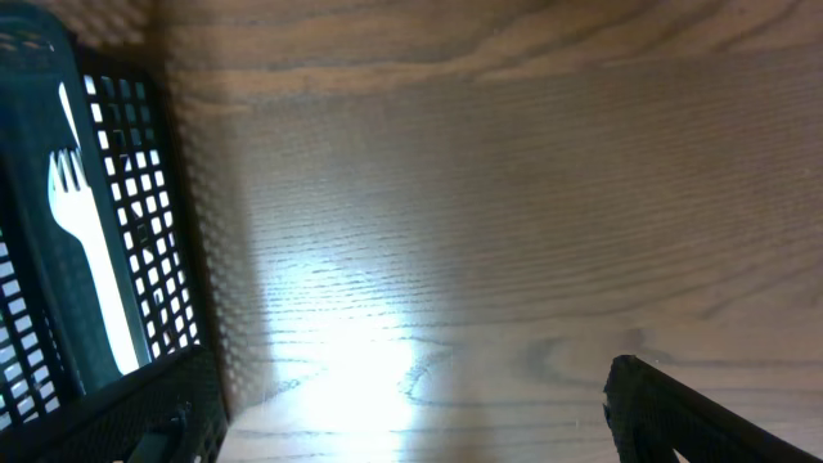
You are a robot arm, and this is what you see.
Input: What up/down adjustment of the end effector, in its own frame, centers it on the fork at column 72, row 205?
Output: Down: 2.1 cm.
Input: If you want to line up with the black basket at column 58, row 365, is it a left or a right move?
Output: Left.
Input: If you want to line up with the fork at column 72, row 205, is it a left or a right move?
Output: Left.
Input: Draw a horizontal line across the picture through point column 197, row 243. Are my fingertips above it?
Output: No.
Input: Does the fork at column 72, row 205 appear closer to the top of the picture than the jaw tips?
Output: Yes.
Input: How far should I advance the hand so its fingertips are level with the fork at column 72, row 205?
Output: 16.4 cm.
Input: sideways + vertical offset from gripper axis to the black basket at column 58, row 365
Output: Left: 23.8 cm / down: 12.9 cm.
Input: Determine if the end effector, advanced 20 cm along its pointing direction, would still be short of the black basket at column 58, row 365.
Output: No.
